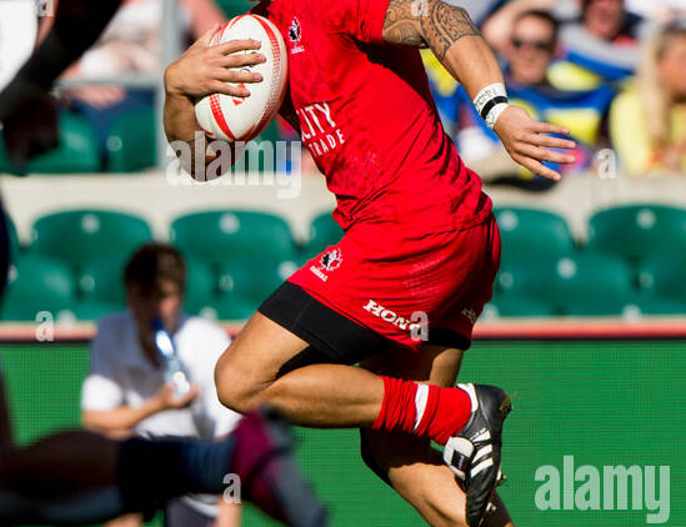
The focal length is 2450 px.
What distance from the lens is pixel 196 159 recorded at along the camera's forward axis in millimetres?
7982

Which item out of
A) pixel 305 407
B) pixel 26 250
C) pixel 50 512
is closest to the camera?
pixel 50 512

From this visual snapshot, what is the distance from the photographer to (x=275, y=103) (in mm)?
7417

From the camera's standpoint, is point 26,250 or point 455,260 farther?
point 26,250

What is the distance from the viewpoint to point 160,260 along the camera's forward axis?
11755 millimetres

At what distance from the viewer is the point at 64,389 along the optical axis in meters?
12.4

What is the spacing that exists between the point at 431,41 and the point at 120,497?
2429 mm

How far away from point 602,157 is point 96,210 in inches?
117

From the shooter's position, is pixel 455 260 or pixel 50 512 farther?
pixel 455 260

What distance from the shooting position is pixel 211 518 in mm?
12318

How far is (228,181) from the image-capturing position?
1426 centimetres

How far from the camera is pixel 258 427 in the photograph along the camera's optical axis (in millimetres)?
5035

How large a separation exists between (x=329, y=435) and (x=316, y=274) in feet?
16.4

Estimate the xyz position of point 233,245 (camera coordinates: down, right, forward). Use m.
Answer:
(-0.10, -0.61, 13.72)

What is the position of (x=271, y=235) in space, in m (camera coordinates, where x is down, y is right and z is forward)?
(-0.16, -0.40, 13.69)

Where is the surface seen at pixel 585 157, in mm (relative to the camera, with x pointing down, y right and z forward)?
(-618, 1416, 14429)

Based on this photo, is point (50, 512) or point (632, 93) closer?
point (50, 512)

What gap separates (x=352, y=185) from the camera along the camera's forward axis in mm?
7506

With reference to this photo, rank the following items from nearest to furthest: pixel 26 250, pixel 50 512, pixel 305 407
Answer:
pixel 50 512 < pixel 305 407 < pixel 26 250

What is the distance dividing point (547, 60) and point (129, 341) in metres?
3.55

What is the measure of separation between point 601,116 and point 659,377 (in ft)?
8.34

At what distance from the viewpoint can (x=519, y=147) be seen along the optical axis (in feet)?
20.1

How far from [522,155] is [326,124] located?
1.49 metres
